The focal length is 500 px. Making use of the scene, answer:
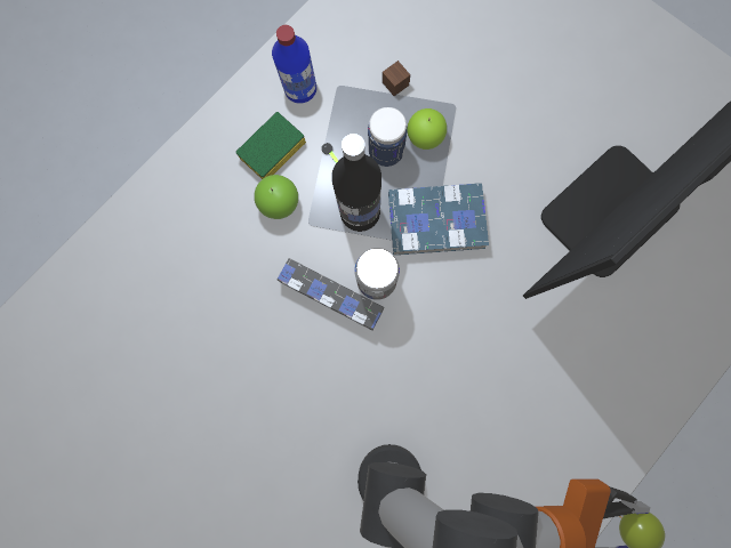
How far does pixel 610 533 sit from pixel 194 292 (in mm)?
1339

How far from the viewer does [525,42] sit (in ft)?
3.23

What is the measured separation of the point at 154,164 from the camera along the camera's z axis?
0.96m

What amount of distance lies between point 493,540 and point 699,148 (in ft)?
1.90

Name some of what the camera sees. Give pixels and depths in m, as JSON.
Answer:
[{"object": "jar", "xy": [387, 136], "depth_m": 0.838}, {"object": "box", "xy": [330, 293], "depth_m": 0.872}, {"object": "monitor", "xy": [641, 217], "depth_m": 0.580}, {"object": "sponge", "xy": [271, 146], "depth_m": 0.926}]

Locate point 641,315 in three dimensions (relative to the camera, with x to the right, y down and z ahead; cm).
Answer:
(49.7, 7.5, 89.4)

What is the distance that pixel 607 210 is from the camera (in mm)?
916

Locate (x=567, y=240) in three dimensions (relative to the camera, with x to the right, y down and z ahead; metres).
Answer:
(0.370, -0.062, 0.909)

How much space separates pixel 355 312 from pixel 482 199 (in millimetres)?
309

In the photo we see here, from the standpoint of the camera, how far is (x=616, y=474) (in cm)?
85.0

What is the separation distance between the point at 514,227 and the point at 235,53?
124.6 centimetres

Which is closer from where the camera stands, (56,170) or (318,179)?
(318,179)

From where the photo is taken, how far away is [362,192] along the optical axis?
73.0 centimetres

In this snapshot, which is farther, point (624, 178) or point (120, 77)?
point (120, 77)

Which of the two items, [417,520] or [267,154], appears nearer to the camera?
[417,520]

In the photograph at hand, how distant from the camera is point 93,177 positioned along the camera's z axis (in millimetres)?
1627

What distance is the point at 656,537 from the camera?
71.8 centimetres

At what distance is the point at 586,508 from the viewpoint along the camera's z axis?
66.7 centimetres
